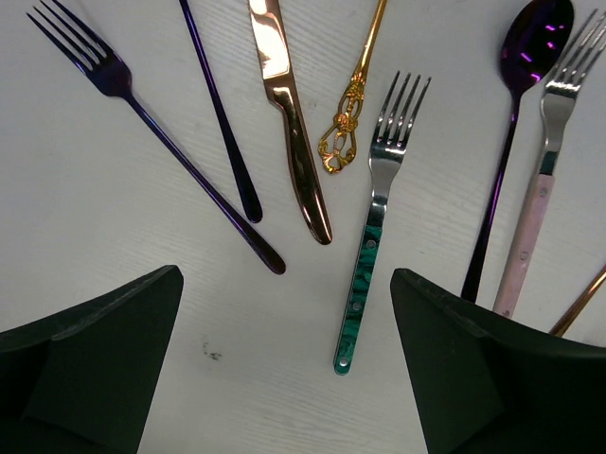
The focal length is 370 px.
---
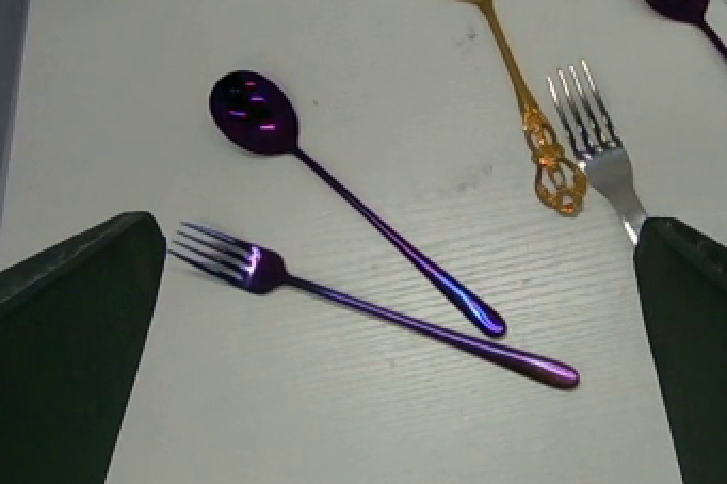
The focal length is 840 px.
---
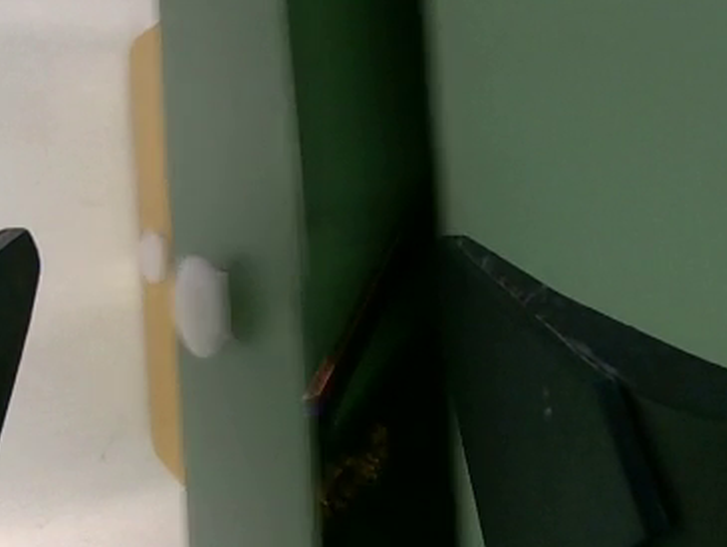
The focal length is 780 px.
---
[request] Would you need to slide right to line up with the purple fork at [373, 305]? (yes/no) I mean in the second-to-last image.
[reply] No.
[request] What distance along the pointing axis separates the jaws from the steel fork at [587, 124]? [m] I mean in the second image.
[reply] 0.194m.
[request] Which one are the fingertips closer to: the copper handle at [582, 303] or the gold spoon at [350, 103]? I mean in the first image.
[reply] The gold spoon.
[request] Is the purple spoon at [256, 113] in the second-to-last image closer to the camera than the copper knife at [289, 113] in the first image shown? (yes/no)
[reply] No.
